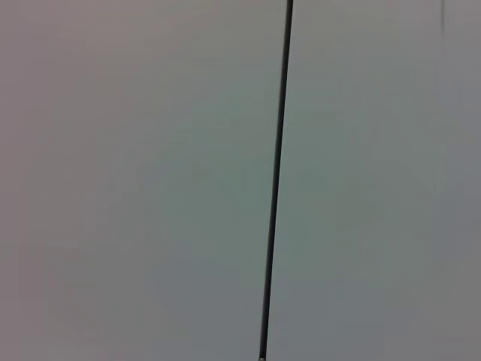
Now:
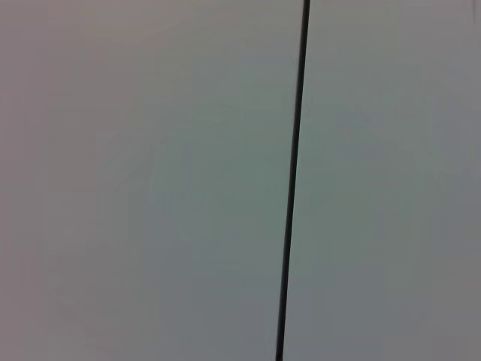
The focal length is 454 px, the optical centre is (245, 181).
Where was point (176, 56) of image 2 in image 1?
[166, 67]
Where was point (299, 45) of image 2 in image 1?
[282, 58]
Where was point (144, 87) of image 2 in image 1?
[135, 96]
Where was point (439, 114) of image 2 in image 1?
[411, 123]
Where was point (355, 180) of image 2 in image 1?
[334, 184]
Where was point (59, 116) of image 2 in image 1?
[54, 123]
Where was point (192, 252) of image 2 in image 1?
[179, 253]
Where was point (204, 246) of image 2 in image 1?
[191, 248]
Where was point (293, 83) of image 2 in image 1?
[276, 94]
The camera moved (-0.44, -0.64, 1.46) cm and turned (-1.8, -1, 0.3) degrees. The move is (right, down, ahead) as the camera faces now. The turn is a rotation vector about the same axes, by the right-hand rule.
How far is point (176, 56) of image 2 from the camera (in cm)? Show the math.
Match in image 1: (166, 67)
Lens distortion: small
Without the rotation = (166, 67) rotated by (1.8, 1, -0.3) degrees = (173, 52)
Shift in y = 52 - 56 = -4 px, too small to triangulate
Depth by eye ≈ 29.0 cm
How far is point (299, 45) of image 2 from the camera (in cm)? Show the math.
Match in image 1: (282, 58)
Lens distortion: small
Without the rotation = (282, 58) rotated by (1.8, 1, -0.3) degrees = (290, 42)
Shift in x = 290 - 299 = -9 px, too small to triangulate
Depth by eye ≈ 27.5 cm
